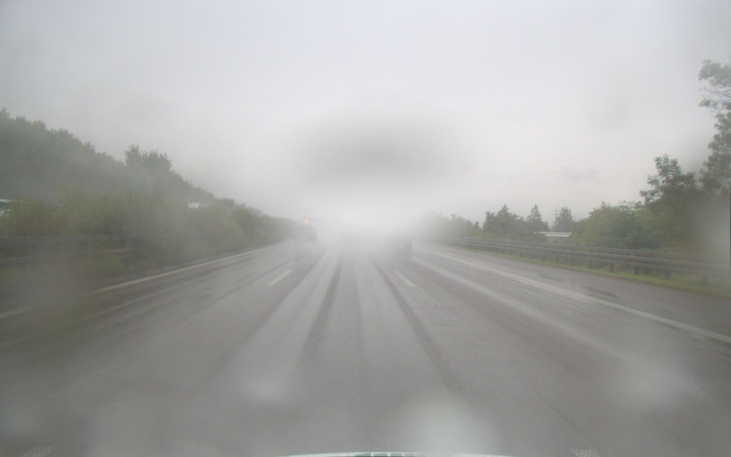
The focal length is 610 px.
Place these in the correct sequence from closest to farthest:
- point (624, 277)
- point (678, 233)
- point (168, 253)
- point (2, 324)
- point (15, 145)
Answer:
point (2, 324), point (624, 277), point (168, 253), point (678, 233), point (15, 145)

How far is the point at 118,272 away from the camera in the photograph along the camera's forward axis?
17367mm

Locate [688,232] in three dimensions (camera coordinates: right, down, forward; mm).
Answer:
(12440, 298, 24151)

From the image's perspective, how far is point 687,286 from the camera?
649 inches

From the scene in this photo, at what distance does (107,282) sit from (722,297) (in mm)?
15332

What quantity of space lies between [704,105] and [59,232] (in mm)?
40200

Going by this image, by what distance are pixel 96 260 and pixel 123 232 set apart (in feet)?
11.2

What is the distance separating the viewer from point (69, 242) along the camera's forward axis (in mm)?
15229

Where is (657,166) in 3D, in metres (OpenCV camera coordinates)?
(18.79, -3.62, 40.34)

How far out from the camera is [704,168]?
140 feet

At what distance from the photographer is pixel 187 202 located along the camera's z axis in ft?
110

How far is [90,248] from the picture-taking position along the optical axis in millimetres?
17399

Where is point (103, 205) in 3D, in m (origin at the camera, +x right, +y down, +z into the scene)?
(-7.98, -0.54, 18.31)

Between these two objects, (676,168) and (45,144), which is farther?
(45,144)

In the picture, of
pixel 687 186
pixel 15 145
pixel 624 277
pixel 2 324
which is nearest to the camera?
pixel 2 324

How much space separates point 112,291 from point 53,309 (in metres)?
2.97

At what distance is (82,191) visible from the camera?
20910mm

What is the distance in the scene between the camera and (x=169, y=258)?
22.1 m

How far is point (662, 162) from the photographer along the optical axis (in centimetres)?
4041

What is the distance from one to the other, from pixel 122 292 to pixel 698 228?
21.0 meters

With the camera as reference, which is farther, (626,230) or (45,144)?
(45,144)

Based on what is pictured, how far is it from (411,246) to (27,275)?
106 feet

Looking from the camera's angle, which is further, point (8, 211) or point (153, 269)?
point (153, 269)
